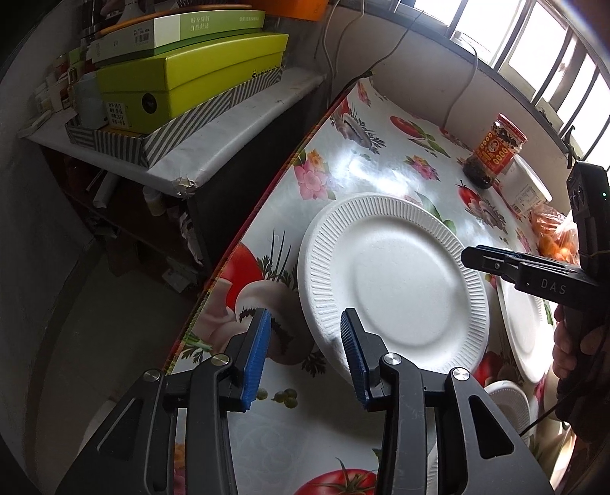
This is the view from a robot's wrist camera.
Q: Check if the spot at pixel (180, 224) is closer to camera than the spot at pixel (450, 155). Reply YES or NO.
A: NO
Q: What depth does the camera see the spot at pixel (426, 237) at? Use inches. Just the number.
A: 7.8
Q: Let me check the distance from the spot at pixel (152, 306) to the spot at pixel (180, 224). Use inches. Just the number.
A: 17.1
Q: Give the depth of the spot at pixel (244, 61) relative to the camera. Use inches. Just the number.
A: 8.8
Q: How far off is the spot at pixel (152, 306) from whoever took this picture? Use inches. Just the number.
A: 27.1
